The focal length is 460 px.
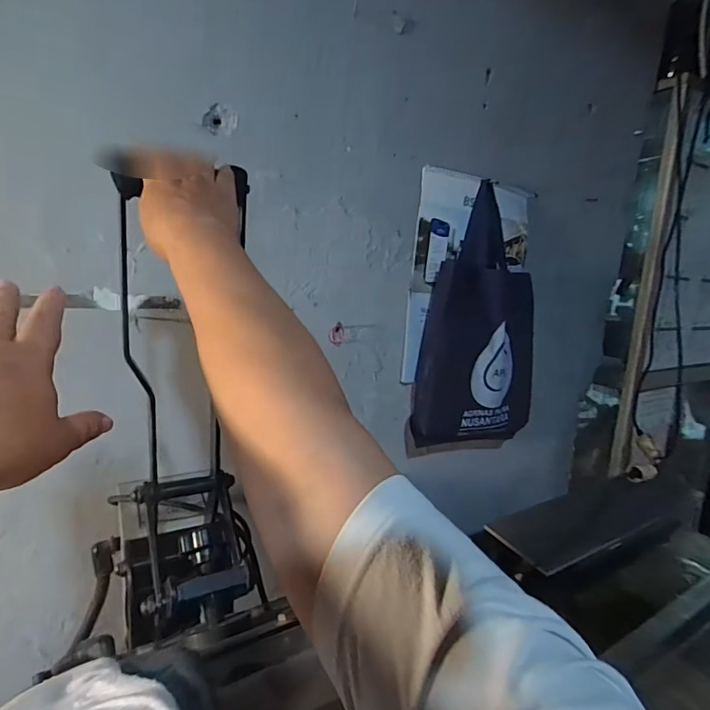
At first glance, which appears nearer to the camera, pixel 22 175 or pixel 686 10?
pixel 22 175

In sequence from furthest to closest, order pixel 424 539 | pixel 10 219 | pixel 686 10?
pixel 686 10 > pixel 10 219 > pixel 424 539

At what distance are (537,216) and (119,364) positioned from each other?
1345mm

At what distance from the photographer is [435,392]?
94.5 cm

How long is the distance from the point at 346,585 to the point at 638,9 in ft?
4.882

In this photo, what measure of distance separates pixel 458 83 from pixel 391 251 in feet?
1.233

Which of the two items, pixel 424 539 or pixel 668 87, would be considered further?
pixel 668 87

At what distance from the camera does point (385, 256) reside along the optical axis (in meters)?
0.887

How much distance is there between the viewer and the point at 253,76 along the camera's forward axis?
27.25 inches

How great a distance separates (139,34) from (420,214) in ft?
1.731

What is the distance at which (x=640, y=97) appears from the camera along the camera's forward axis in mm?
1108

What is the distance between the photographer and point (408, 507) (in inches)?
8.82

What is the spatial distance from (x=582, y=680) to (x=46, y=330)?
0.327m

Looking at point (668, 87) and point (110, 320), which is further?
point (668, 87)

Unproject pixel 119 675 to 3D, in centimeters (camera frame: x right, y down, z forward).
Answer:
(-14.5, 19.7, 28.2)

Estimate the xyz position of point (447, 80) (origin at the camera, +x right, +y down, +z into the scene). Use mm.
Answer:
(184, -545, 908)

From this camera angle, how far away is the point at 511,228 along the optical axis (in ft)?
3.296

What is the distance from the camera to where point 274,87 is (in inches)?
27.86

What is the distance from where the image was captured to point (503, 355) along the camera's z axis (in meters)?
0.923

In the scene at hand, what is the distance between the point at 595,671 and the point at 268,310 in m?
0.243

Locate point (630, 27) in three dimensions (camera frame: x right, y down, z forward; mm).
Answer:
(681, -810, 1131)

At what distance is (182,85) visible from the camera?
66.5cm

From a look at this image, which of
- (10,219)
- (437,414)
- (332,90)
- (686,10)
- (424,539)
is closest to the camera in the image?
(424,539)
